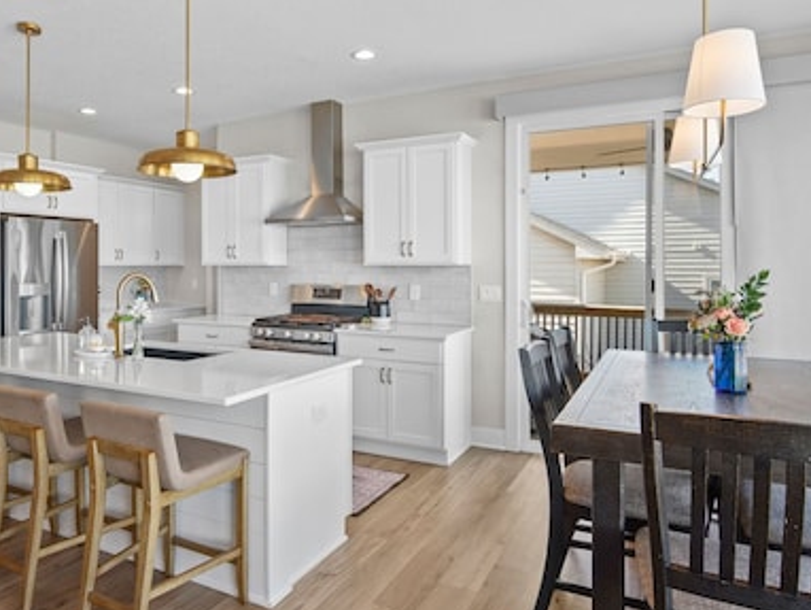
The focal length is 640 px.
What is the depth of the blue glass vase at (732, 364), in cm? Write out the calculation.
Endpoints: (730, 340), (730, 394)
True span ≈ 19.1 cm
Span in pixels = 394 − 340 = 54 px
Depth = focal length × true span / span in pixels = 640 × 19.1 / 54 = 226.4 cm
